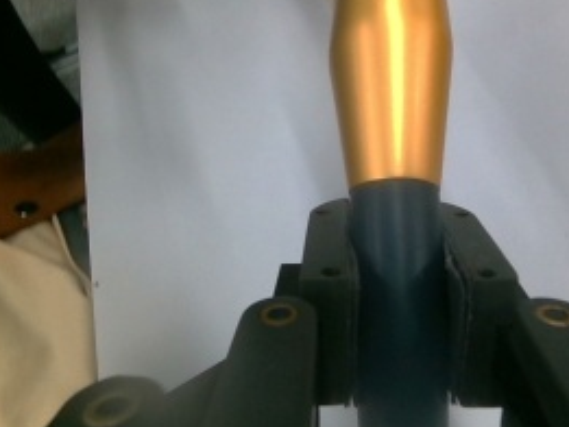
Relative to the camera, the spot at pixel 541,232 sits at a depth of 15.6 cm.
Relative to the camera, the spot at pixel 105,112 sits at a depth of 24.8 cm.
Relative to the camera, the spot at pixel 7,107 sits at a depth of 50.0 cm.
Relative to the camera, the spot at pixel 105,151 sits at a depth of 23.6 cm.
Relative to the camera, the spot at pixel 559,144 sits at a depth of 16.6 cm.
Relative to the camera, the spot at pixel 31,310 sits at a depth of 29.1 cm.
